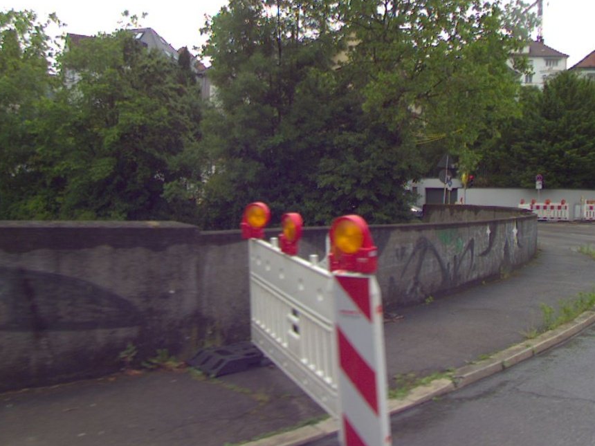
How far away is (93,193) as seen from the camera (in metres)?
38.6

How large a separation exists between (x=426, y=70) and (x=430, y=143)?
2400 centimetres

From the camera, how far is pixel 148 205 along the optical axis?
132 ft

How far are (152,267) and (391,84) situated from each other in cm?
2365

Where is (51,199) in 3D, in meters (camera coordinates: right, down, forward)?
(-15.16, -1.37, 41.13)

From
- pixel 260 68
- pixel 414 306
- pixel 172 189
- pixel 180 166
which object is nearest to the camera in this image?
pixel 414 306

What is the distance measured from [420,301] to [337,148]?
23.4 m

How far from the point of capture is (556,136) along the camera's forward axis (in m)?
45.3

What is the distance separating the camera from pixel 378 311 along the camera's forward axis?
8.16 m

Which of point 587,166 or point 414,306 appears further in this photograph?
point 587,166

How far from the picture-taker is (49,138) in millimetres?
36688

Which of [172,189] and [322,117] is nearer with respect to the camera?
[322,117]

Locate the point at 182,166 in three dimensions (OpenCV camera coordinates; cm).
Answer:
(-659, -313, 3893)

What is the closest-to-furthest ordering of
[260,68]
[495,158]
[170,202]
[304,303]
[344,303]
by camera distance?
[304,303] < [344,303] < [260,68] < [170,202] < [495,158]

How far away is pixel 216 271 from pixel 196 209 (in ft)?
104

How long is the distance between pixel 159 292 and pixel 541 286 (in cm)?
737

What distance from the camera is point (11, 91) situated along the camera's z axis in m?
39.8

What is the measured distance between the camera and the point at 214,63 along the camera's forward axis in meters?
36.2

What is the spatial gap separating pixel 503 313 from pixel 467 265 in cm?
197

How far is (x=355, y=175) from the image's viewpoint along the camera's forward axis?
2955 centimetres

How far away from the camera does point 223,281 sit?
20.0 feet

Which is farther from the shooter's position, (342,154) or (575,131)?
(575,131)

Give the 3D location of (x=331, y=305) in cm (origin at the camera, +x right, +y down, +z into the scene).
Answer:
(35, 84, 734)
